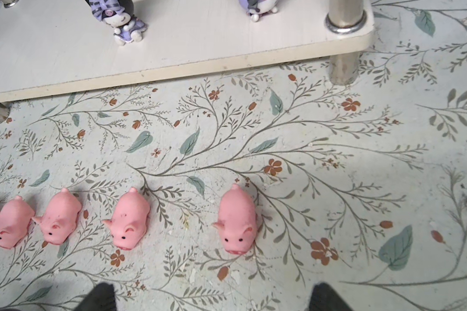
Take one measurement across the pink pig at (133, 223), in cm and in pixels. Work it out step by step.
True span ≈ 3.3 cm
Edges: (115, 209), (145, 232)
Apparent span = √((145 − 115)² + (232 − 209)²) = 38 px
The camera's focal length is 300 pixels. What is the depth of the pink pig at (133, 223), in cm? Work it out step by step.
Depth = focal length × true span / apparent span = 300 × 3.3 / 38 = 26.1 cm
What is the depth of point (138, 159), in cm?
31.9
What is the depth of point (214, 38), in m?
0.275
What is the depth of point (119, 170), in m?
0.320
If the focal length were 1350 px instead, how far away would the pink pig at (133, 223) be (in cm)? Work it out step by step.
Depth = focal length × true span / apparent span = 1350 × 3.3 / 38 = 117.2 cm
